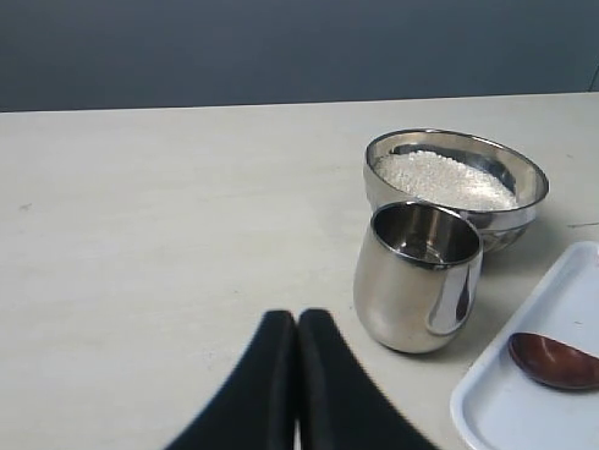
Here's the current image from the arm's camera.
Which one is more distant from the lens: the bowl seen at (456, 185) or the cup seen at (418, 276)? The bowl.
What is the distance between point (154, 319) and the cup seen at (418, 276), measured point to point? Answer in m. 0.142 meters.
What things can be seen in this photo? A shiny metal cup, a metal bowl of white grains, a white tray with a dark reddish-brown object on it, a pale tabletop and a dark gripper.
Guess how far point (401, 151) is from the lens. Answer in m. 0.433 meters.
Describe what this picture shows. A dark gripper points over a pale tabletop, with a shiny metal cup and a metal bowl of white grains to the right, next to a white tray holding a dark reddish-brown object.
